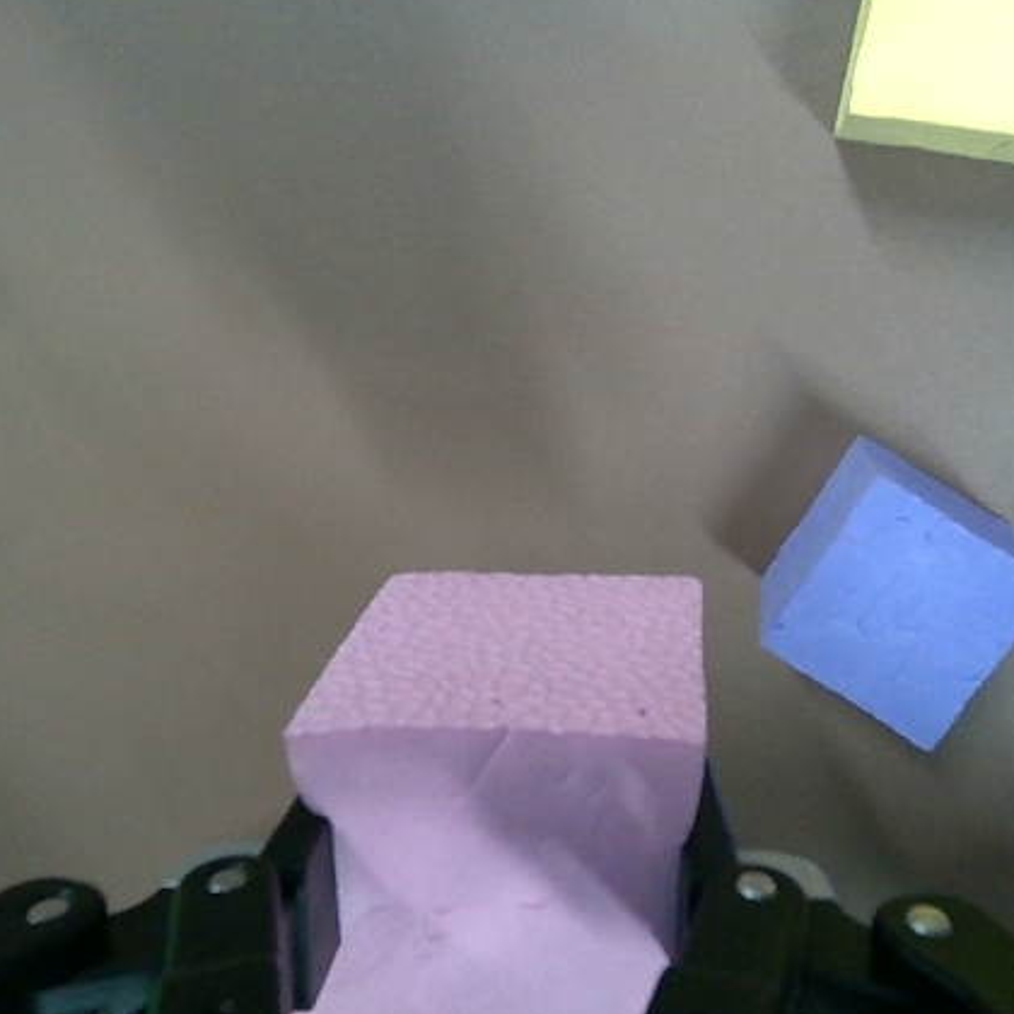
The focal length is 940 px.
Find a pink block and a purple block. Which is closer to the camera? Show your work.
Pink block: at (500, 735), depth ≈ 12.6 cm
Purple block: at (901, 587), depth ≈ 26.2 cm
Compare the depths: 12.6 < 26.2
Closer to the camera: pink block
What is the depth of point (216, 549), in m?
0.377
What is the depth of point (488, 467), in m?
0.343
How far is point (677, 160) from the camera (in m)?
0.304
